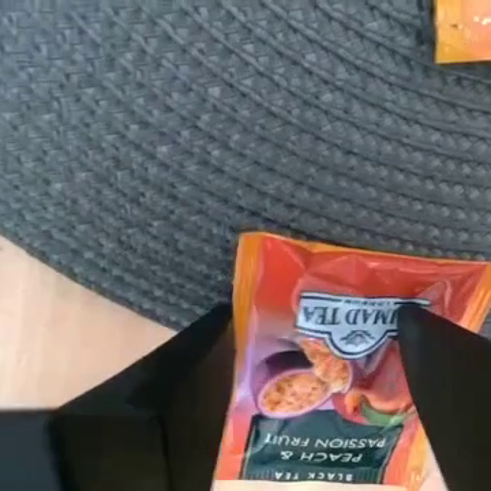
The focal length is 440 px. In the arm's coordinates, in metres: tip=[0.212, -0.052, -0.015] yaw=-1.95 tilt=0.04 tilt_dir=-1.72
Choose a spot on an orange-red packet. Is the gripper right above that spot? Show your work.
Orange-red packet: at (248, 356)
Spot straight below the gripper: (321, 326)
Error right in the image ≈ -0.017 m
Error up in the image ≈ -0.003 m
Image right, in the arm's axes = (cos(yaw), sin(yaw)) = (cos(-1.95), sin(-1.95)) = (-0.370, -0.929)
Image up, in the arm's axes = (-sin(yaw), cos(yaw)) = (0.929, -0.370)
Move = error right * image right + error up * image up = -0.017 * (-0.370, -0.929) + (-0.003) * (0.929, -0.370) = (0.004, 0.017) m
New position = tip + move = (0.212, -0.052) + (0.004, 0.017) = (0.216, -0.035) m
Distance to move = sqrt(0.004^2 + 0.017^2) = 0.017 m
Lined up (within 0.02 m)? 0.017 < 0.02, so yes
